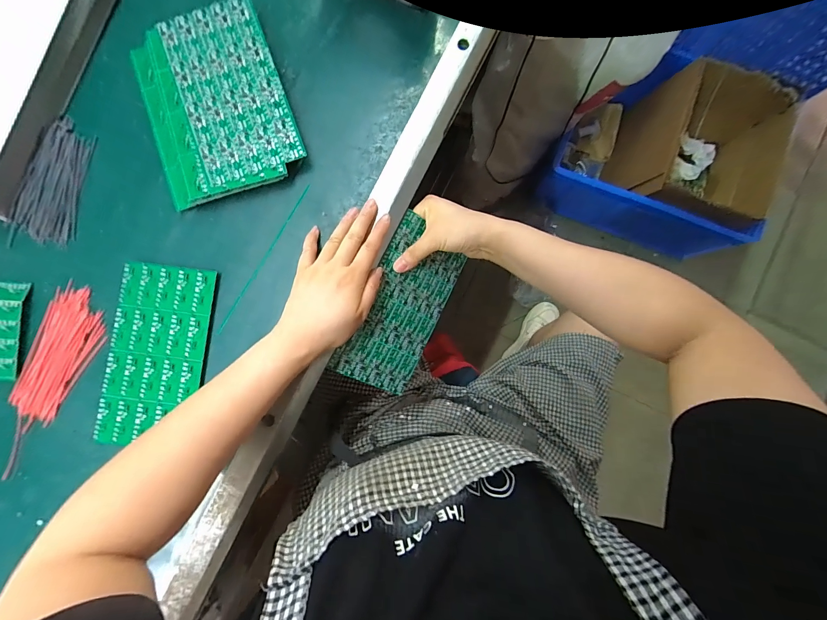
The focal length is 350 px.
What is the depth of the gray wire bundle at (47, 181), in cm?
38.1
